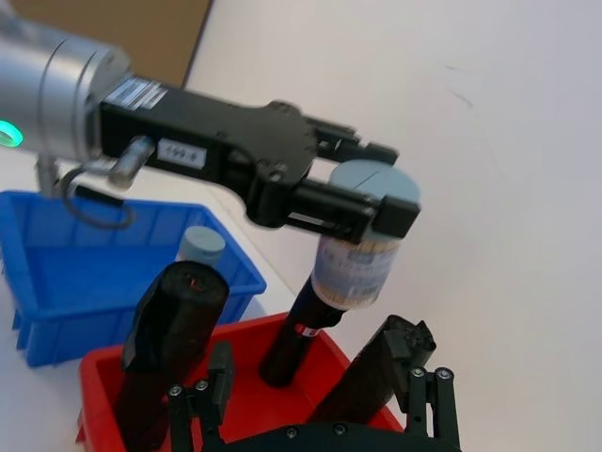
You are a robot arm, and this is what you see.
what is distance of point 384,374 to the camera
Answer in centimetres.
31.1 centimetres
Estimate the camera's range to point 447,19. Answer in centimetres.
41.9 centimetres
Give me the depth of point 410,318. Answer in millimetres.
440 millimetres
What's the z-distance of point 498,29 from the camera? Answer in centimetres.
38.3 centimetres
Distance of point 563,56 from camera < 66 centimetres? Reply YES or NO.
YES
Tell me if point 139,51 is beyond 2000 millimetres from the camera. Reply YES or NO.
NO
